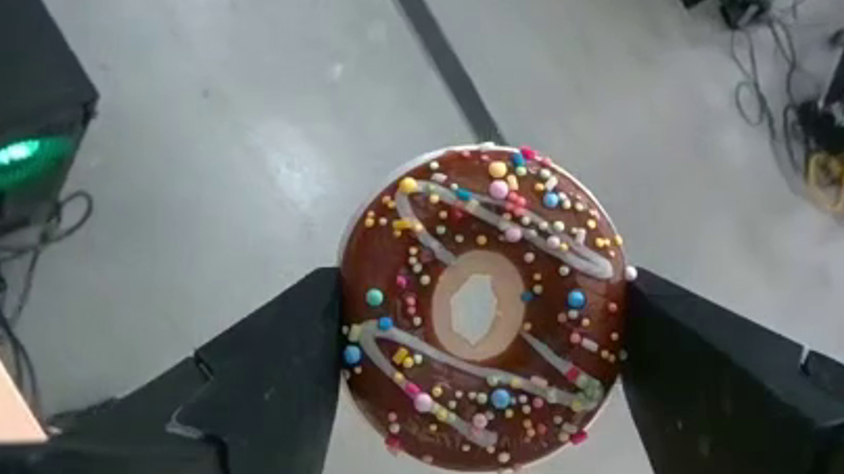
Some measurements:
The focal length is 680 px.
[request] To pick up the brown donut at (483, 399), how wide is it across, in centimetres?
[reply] 4.0 centimetres wide.
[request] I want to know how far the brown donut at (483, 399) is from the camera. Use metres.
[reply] Maybe 0.096 metres.
